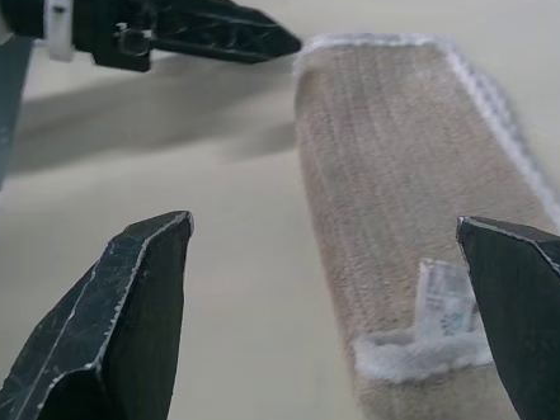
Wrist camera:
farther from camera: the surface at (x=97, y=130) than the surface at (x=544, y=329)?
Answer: yes
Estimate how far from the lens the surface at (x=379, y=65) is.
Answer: around 11.2 inches
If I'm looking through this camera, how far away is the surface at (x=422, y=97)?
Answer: around 10.6 inches
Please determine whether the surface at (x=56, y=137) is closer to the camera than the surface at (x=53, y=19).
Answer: no
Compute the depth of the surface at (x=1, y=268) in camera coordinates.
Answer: around 9.2 inches
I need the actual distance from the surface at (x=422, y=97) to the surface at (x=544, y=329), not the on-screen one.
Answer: around 8.4 inches
